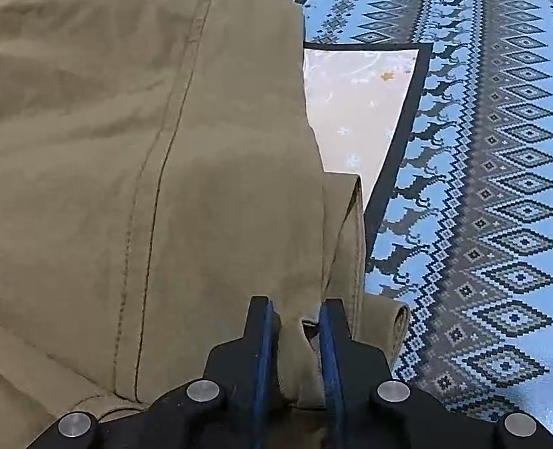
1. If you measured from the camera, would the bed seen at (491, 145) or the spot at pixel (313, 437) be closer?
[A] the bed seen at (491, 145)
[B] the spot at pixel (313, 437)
B
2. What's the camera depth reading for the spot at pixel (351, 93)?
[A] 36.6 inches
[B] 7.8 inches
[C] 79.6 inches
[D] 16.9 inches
B
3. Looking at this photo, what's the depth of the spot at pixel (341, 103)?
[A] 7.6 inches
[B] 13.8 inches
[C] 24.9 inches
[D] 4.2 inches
A
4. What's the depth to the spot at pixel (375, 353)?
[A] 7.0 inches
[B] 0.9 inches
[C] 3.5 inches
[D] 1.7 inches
C
